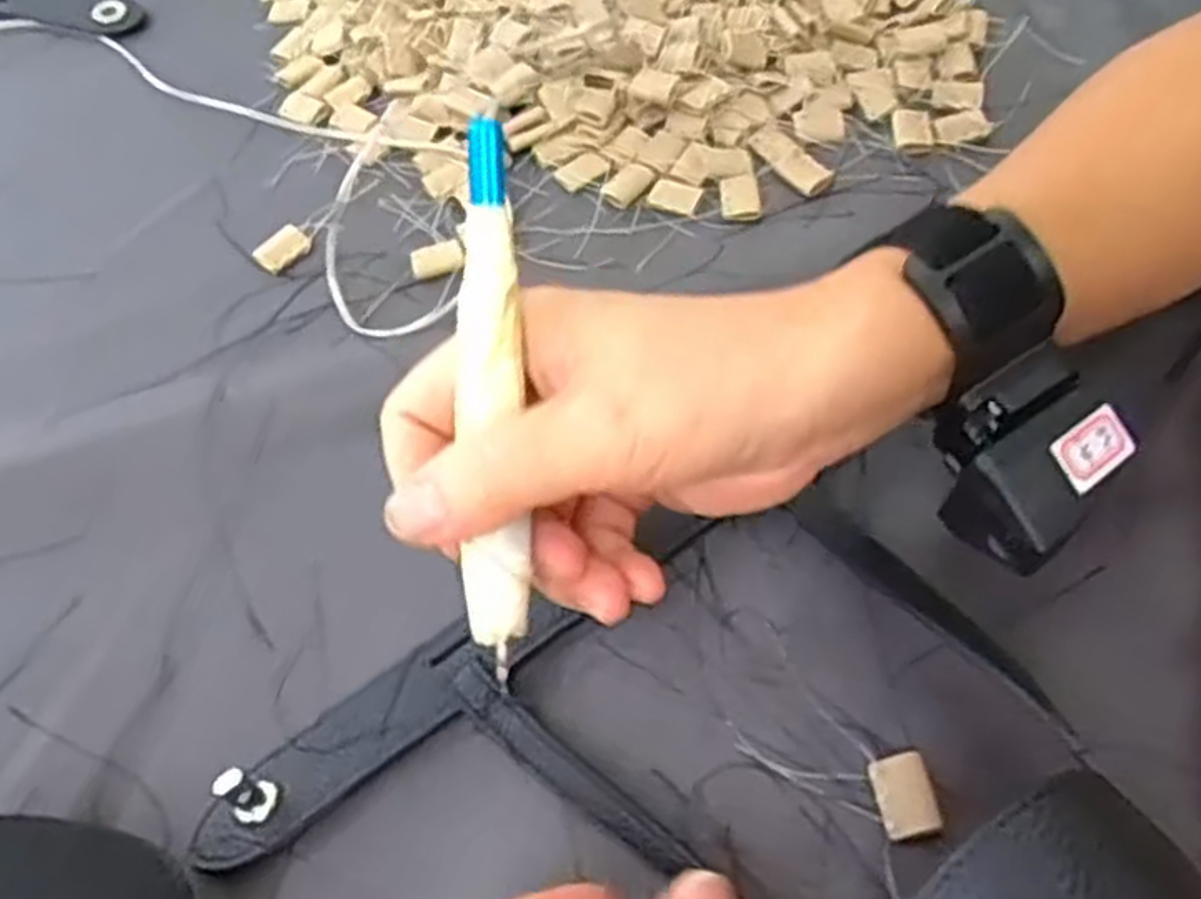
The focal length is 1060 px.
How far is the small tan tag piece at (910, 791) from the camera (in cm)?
28.1
